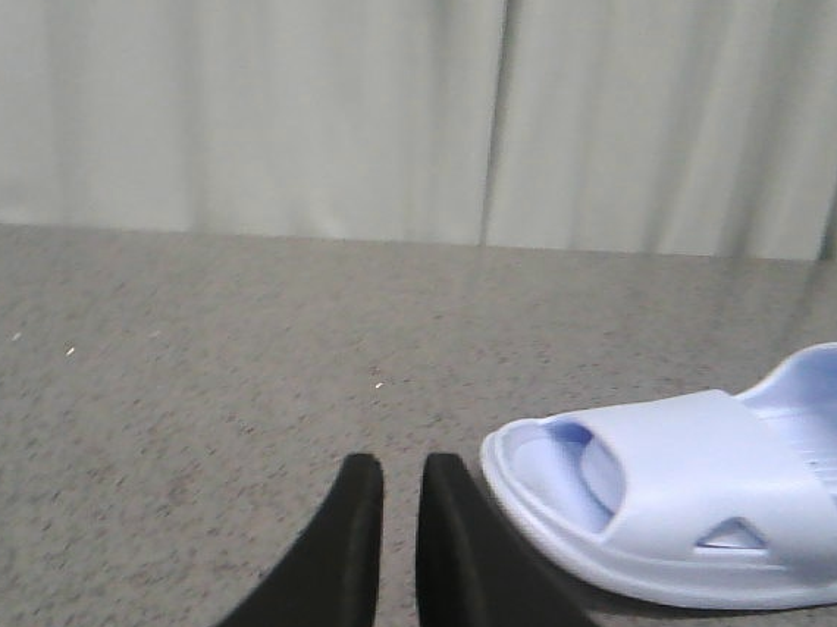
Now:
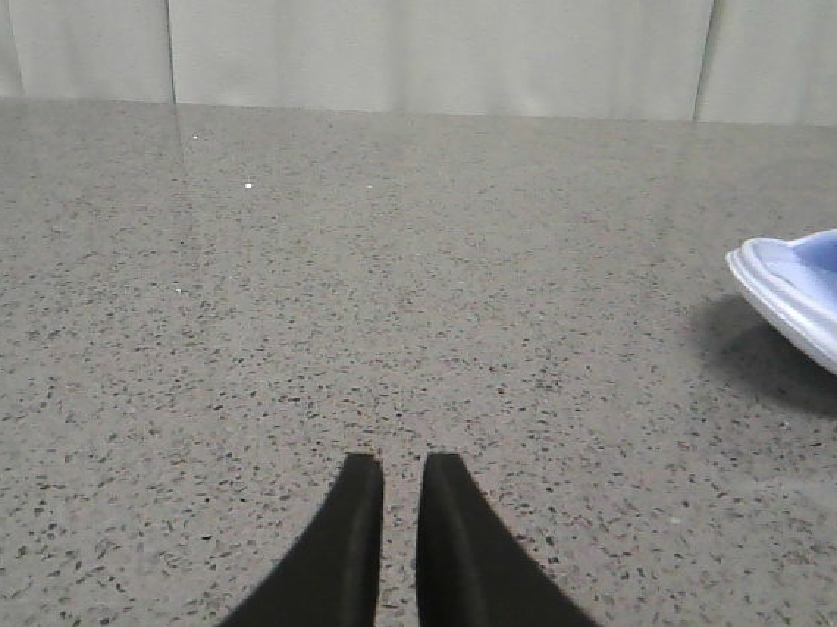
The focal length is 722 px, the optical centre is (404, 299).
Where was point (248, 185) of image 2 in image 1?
[17, 335]
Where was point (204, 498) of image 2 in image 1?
out of view
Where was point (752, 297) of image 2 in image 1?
[498, 500]
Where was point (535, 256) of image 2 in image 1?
[320, 419]
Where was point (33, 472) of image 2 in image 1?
out of view
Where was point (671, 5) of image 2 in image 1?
[457, 143]
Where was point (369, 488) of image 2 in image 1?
on the gripper
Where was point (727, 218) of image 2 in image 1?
[501, 363]
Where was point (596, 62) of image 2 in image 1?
[392, 190]
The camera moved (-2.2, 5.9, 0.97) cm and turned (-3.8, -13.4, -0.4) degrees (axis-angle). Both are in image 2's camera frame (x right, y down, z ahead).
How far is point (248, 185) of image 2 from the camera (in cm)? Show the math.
Same point in image 1: (17, 335)
Lens distortion: small
Without the rotation = (17, 335) rotated by (3.8, 13.4, 0.4) degrees = (214, 284)
Shift in y = 284 - 185 = 99 px
Pixels from centre = 284 - 299 = -15 px
Depth = (focal length * move down - pixels from centre * move ahead) / shift = (722 * 5.9 - (-15) * 0.97) / 99 = (4259.8 - (-14.55)) / 99 = 4274.35 / 99 = 43.2 cm
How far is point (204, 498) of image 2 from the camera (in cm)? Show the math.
Same point in image 1: out of view, so can't triangulate
Depth by eye ≈ 20.8 cm
